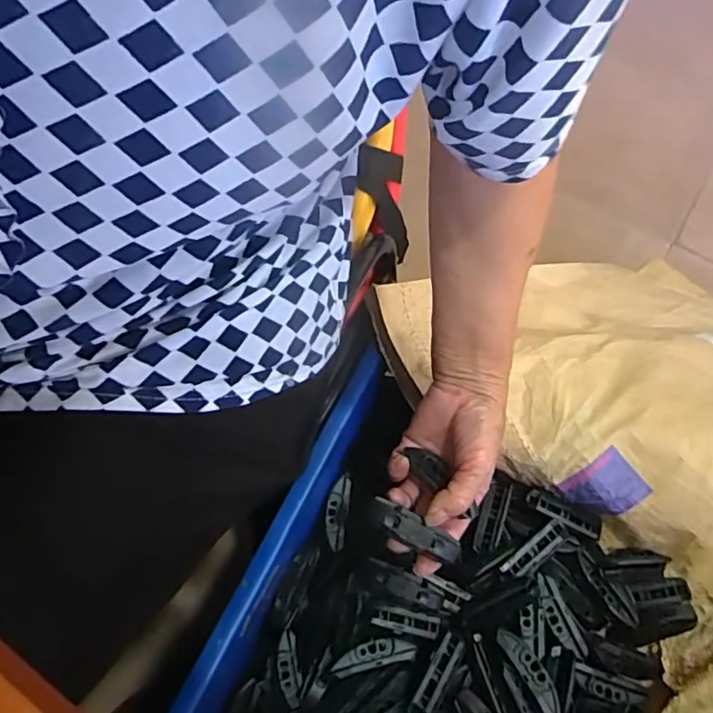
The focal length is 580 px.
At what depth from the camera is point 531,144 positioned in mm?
264

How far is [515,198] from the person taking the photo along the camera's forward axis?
0.363 m

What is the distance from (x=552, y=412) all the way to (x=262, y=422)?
26.7 cm

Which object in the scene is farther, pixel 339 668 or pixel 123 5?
pixel 339 668

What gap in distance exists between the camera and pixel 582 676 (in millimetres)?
476

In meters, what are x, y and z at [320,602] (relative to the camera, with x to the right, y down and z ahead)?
(-0.032, 0.217, 0.511)

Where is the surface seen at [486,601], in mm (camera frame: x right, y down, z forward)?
(112, 210, 495)

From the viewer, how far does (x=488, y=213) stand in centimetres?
36.7

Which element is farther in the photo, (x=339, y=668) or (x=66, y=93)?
(x=339, y=668)

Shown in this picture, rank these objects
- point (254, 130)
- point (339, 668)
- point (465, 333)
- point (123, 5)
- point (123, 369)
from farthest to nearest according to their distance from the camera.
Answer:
point (339, 668) > point (465, 333) > point (123, 369) > point (254, 130) > point (123, 5)

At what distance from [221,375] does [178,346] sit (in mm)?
28

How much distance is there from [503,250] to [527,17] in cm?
18.4

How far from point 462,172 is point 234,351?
0.180m

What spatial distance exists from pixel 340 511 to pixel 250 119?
0.414 metres

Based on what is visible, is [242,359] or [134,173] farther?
[242,359]

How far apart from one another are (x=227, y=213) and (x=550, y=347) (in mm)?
389

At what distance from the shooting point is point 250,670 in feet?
1.613

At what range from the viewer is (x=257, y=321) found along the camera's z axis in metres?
0.332

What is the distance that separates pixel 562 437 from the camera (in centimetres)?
50.4

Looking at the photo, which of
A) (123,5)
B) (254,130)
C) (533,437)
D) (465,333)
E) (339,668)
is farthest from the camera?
(533,437)

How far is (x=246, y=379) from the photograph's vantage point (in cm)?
33.8

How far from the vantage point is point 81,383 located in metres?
0.303

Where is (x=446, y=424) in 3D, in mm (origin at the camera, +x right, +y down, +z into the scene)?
(68, 51, 439)
